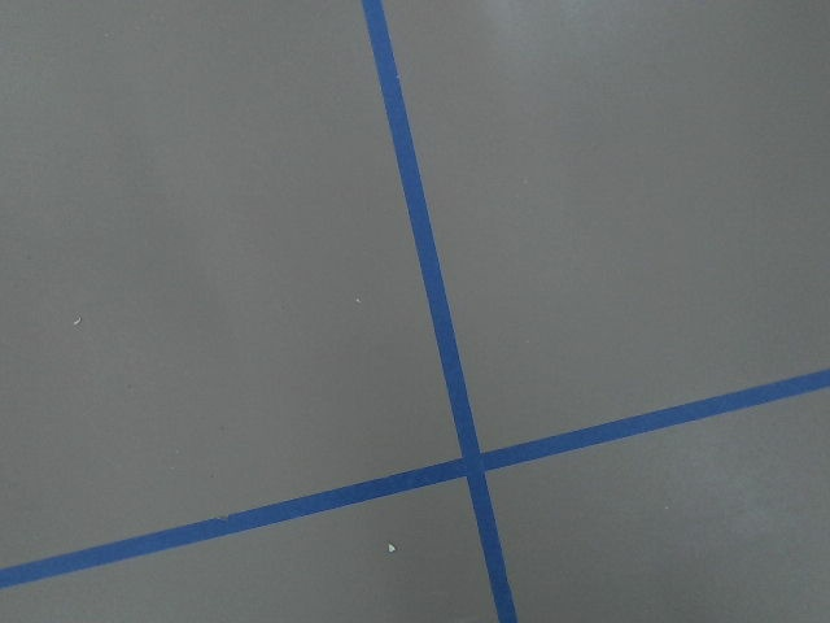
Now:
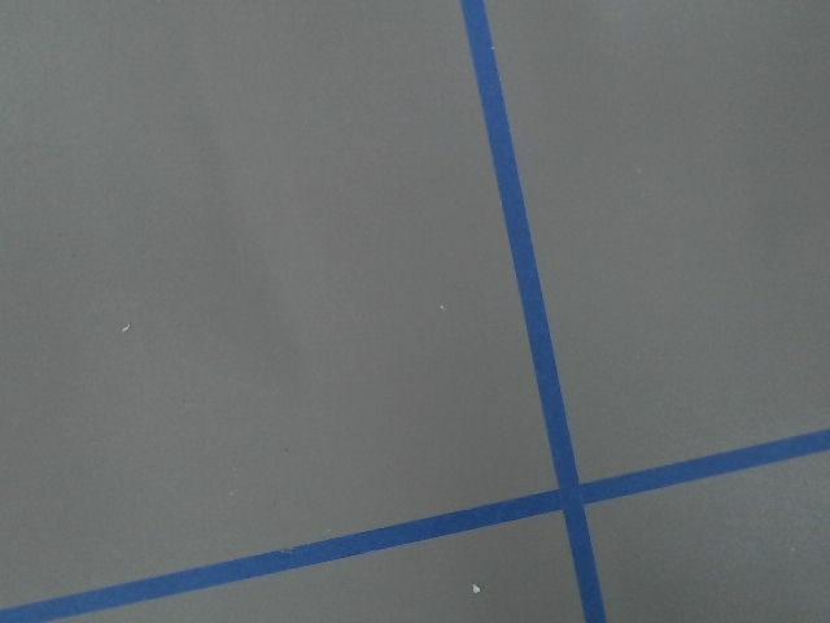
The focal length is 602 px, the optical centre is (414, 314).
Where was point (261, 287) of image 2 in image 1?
[197, 284]
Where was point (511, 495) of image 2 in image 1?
[421, 464]
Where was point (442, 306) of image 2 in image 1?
[358, 300]
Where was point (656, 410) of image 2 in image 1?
[545, 388]
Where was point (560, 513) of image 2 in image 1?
[465, 479]
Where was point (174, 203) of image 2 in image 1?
[119, 211]
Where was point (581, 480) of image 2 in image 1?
[482, 450]
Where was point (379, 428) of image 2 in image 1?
[303, 408]
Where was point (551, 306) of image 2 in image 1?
[453, 299]
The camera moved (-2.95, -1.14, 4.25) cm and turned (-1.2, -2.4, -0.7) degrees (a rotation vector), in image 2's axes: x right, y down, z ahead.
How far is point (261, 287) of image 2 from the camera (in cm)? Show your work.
Match in image 1: (197, 284)
Lens distortion: small
Without the rotation = (197, 284) rotated by (1.2, 2.4, 0.7) degrees = (225, 269)
Shift in x = 225 − 261 = -36 px
Pixels from centre = 225 − 414 = -189 px
Depth = (focal length × move right − pixels from centre × move ahead) ÷ shift = (602 × (-2.95) − (-189) × 4.25) ÷ (-36) = (-1775.9 − (-803.25)) ÷ (-36) = -972.65 ÷ (-36) = 27.0 cm
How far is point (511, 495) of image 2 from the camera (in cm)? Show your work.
Match in image 1: (421, 464)
Lens distortion: small
Without the rotation = (421, 464) rotated by (1.2, 2.4, 0.7) degrees = (444, 451)
Shift in x = 444 − 511 = -67 px
Pixels from centre = 444 − 414 = 30 px
Depth = (focal length × move right − pixels from centre × move ahead) ÷ shift = (602 × (-2.95) − 30 × 4.25) ÷ (-67) = (-1775.9 − 127.5) ÷ (-67) = -1903.4 ÷ (-67) = 28.4 cm
